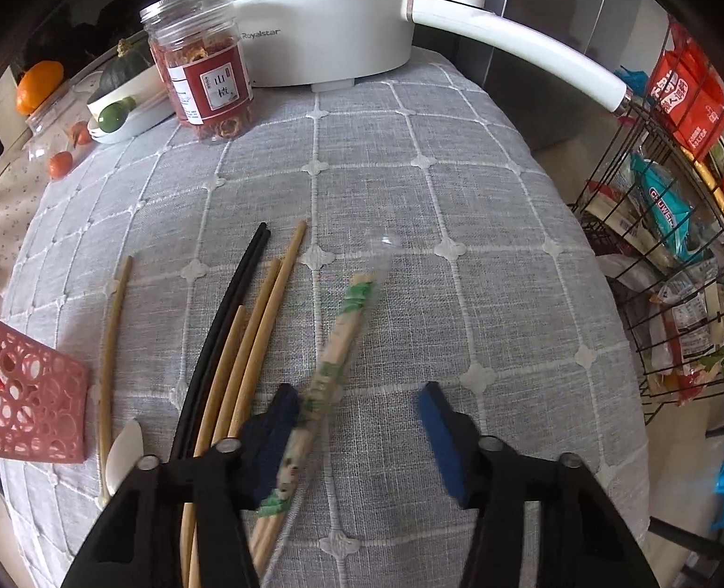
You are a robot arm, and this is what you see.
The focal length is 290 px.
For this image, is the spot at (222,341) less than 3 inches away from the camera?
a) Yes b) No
b
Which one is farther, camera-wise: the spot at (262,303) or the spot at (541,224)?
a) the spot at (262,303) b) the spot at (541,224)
b
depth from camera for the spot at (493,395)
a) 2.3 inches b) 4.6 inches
b
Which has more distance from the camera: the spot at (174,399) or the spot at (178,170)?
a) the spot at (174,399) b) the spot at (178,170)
b
